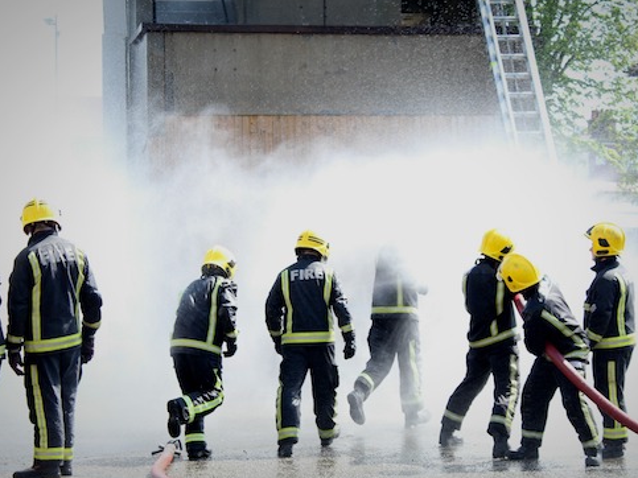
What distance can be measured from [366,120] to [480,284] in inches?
268

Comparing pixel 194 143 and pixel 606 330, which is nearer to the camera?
pixel 606 330

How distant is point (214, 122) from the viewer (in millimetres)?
16392

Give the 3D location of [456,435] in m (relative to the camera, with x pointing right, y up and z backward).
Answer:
(1.09, -1.55, -10.79)

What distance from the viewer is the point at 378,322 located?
11910 millimetres

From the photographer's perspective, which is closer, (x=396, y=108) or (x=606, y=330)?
(x=606, y=330)

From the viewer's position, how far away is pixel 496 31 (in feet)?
55.2

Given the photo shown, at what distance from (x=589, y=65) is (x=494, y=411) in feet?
89.3

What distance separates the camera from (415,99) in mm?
16697

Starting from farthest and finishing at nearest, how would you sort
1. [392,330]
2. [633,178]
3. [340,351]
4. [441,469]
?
1. [633,178]
2. [340,351]
3. [392,330]
4. [441,469]

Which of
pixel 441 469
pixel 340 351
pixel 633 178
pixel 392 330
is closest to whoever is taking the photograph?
pixel 441 469

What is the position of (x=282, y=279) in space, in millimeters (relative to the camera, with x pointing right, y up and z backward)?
(-283, -309, -10473)

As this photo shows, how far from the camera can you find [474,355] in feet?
33.3

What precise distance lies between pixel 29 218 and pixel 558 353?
12.0ft

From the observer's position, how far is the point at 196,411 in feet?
32.1

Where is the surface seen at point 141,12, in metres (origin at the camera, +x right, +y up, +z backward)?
(-2.31, 2.96, -17.92)

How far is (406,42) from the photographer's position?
658 inches

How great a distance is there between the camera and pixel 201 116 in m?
16.4

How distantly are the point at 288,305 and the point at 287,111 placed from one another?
6.49m

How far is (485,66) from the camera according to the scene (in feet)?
54.8

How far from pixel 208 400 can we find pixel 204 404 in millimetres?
70

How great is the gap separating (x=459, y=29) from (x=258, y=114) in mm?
2670

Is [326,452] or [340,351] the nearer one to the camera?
[326,452]
